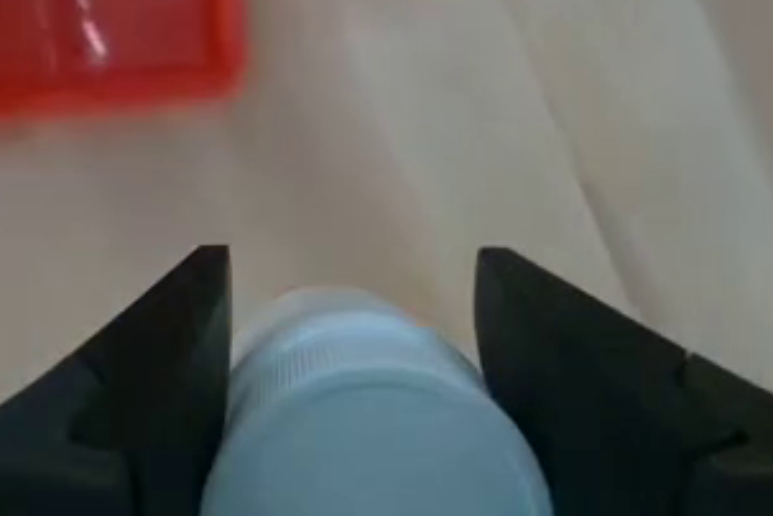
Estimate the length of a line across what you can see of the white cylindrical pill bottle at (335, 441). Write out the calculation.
Actual span ~ 2.8 cm
Opposite edges: (223, 441), (524, 441)
Apparent span = 524 - 223 = 301 px
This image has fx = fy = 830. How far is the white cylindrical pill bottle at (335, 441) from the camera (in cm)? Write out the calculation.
Distance from the camera = focal length * actual span / apparent span = 830 * 2.8 / 301 = 7.7 cm
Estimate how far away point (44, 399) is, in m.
0.066
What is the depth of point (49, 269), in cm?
25.0
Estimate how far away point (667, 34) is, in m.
0.242
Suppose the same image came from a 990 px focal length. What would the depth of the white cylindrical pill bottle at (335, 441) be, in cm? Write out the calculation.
Distance from the camera = focal length * actual span / apparent span = 990 * 2.8 / 301 = 9.2 cm
